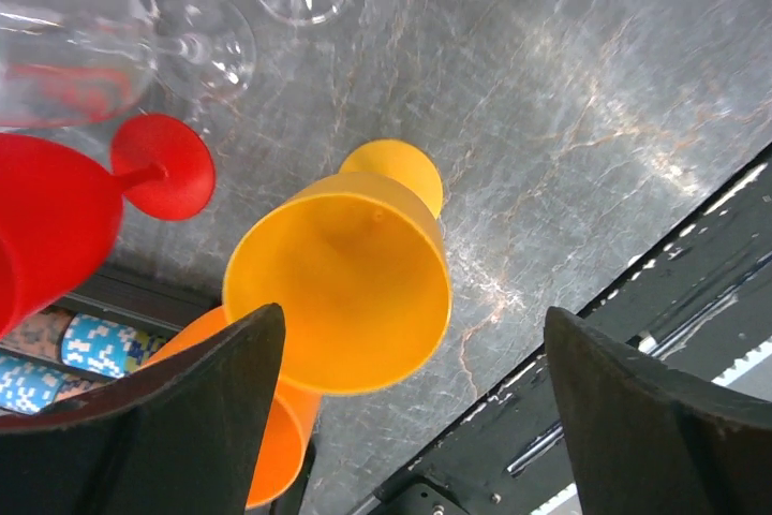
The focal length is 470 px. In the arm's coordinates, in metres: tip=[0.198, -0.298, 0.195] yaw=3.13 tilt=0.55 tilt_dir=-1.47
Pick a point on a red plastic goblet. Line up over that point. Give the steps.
Red plastic goblet: pixel (41, 195)
Spot straight below the gripper: (436, 200)
Error right in the image ≈ -0.156 m
Error up in the image ≈ 0.031 m
Image right, in the arm's axes = (cos(yaw), sin(yaw)) = (cos(3.13), sin(3.13)) = (-1.000, 0.012)
Image up, in the arm's axes = (-sin(yaw), cos(yaw)) = (-0.012, -1.000)
Move = error right × image right + error up × image up = -0.156 × (-1.000, 0.012) + 0.031 × (-0.012, -1.000) = (0.156, -0.033) m
New position = tip + move = (0.198, -0.298) + (0.156, -0.033) = (0.354, -0.331) m
Length of the move = √(0.156² + (-0.033)²) = 0.159 m
Lined up before the move (within 0.02 m)? 0.159 ≥ 0.02, so no
